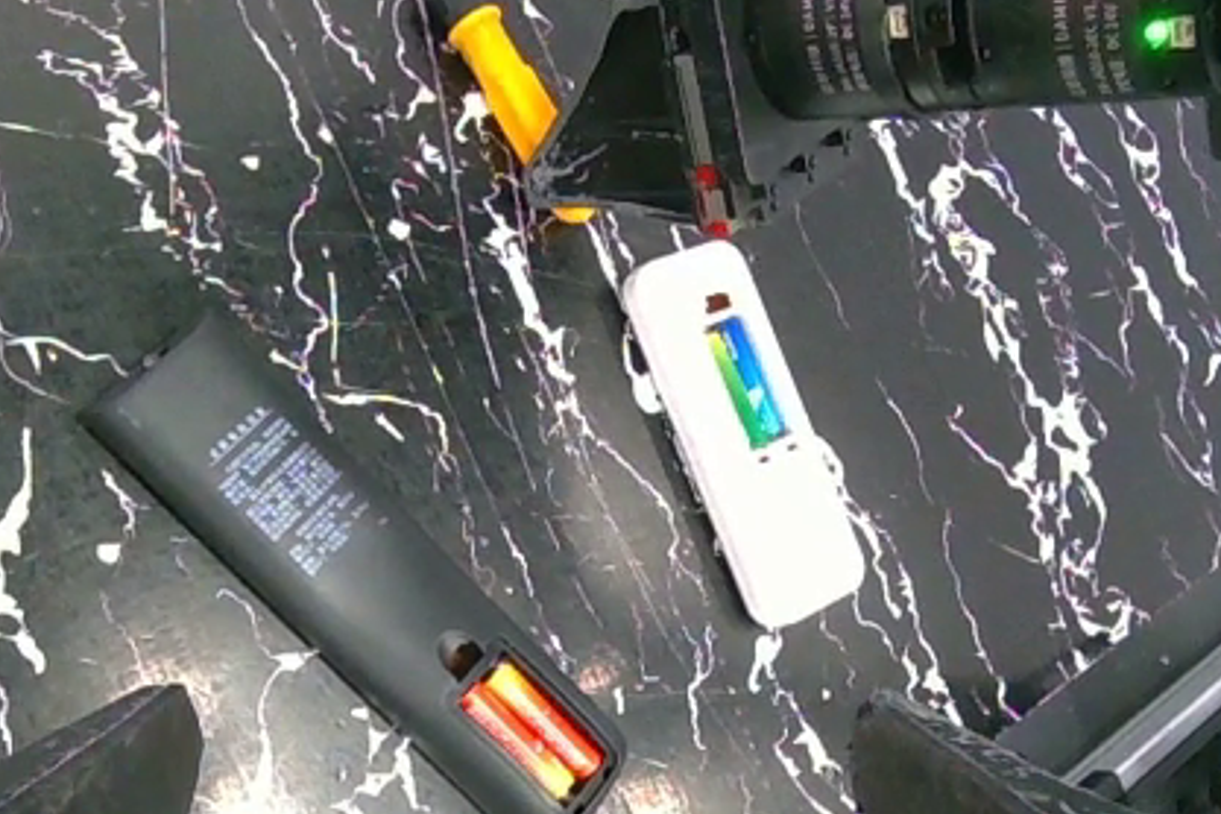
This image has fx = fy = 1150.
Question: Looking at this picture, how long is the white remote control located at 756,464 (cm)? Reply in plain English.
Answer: About 13.2 centimeters.

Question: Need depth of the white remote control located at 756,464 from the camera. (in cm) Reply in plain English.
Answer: The white remote control located at 756,464 sits about 38.6 centimeters away.

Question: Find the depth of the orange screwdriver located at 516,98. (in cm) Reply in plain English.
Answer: About 36.9 centimeters from the camera.

